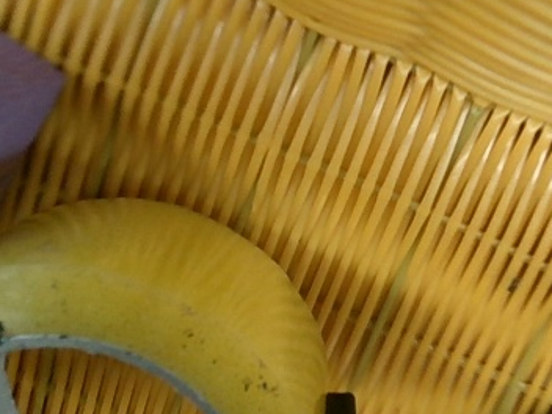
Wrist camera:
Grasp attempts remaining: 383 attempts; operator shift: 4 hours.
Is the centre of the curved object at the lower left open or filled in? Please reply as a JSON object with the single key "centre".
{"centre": "open"}
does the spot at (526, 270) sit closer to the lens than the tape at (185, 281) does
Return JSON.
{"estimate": false}
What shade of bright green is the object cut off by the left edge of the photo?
That object is purple, not bright green.
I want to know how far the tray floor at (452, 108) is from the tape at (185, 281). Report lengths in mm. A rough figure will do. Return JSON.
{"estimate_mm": 82}
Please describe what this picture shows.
The picture shows a close view of a woven, wicker-like surface with a curved yellow object at the lower left and part of a purple object at the left edge.
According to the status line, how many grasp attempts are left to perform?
383 attempts
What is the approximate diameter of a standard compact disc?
A standard compact disc is about 12 centimetres in diameter.
